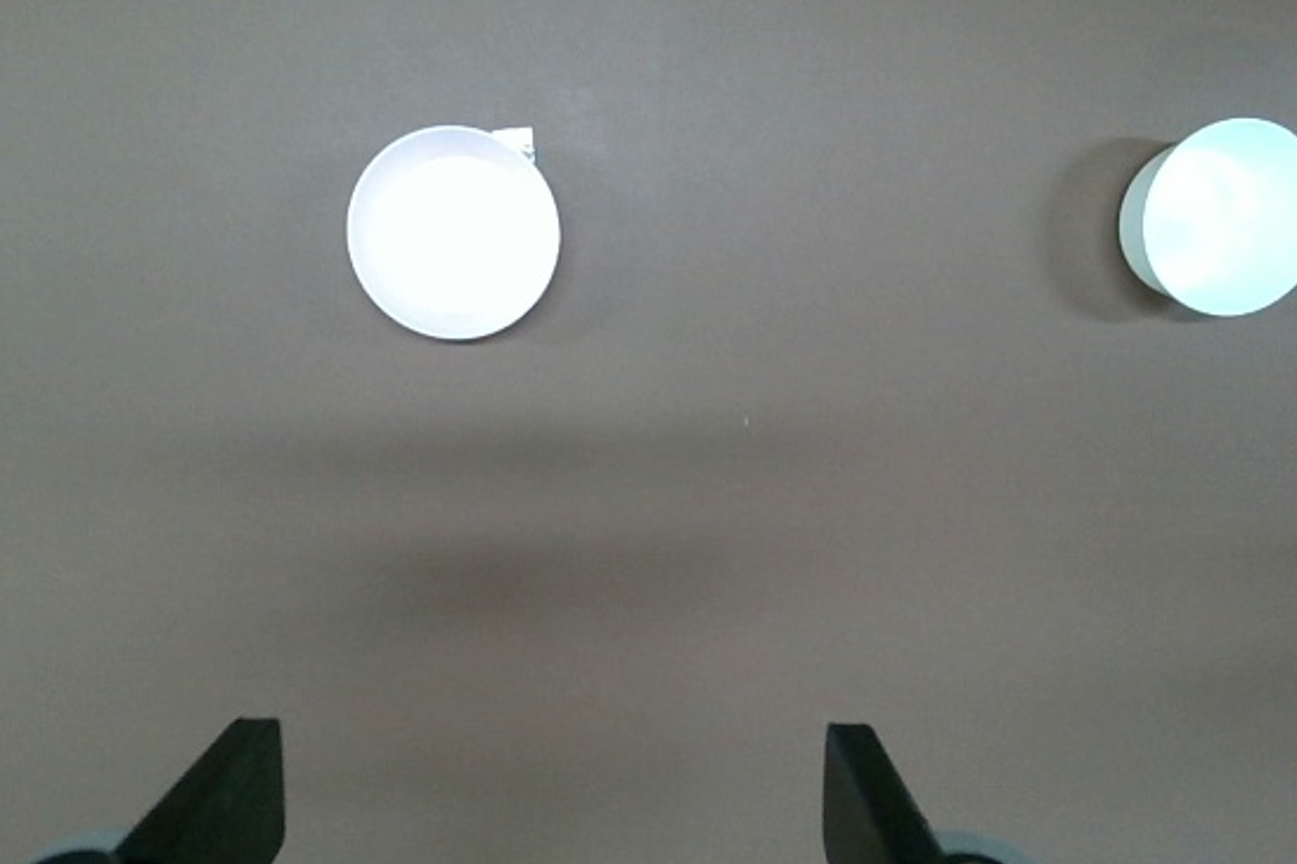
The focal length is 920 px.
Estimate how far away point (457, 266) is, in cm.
55.9
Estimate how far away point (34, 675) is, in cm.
58.0
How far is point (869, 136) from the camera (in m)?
0.57
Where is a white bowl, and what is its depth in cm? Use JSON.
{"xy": [453, 228], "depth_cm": 55.6}
